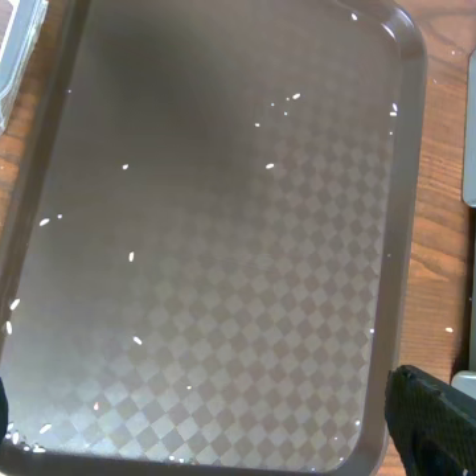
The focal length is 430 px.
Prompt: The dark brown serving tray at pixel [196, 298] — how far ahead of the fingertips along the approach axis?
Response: The dark brown serving tray at pixel [196, 298] is 181 mm ahead.

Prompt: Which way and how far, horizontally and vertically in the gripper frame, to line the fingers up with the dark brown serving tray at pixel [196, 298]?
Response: In gripper coordinates, pointing the fingers straight at the dark brown serving tray at pixel [196, 298] calls for a shift of 3 mm right and 97 mm down.

